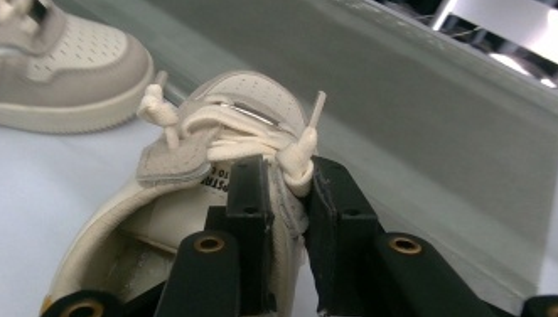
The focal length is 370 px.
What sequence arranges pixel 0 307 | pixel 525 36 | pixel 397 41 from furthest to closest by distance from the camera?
pixel 525 36
pixel 397 41
pixel 0 307

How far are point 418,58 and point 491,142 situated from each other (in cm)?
10.7

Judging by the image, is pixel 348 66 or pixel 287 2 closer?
pixel 348 66

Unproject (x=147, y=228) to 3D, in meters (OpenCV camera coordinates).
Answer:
(-0.036, 0.019, 0.096)

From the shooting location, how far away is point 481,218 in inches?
9.03

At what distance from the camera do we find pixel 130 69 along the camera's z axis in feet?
0.642

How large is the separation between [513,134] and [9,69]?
34.1 centimetres

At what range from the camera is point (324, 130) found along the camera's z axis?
9.79 inches

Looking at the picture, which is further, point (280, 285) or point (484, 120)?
point (484, 120)

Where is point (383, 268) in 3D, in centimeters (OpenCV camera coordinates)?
(1.9, 2.0, 6.6)

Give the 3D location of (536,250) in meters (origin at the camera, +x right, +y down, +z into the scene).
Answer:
(0.150, 0.054, 0.224)

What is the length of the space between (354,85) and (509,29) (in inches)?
68.64

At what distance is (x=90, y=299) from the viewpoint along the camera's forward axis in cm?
5.5

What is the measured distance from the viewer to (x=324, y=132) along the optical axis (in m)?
0.248

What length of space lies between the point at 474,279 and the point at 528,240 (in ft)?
0.189

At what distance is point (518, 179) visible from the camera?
10.41 inches

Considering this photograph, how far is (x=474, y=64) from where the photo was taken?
362mm

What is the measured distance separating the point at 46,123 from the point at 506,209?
0.909 feet

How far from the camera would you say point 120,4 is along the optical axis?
0.959ft

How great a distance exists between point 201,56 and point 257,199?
21.8 centimetres

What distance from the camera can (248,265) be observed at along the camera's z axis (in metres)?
0.073

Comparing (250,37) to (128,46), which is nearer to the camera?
(128,46)

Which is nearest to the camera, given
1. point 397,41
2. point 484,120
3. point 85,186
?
point 85,186
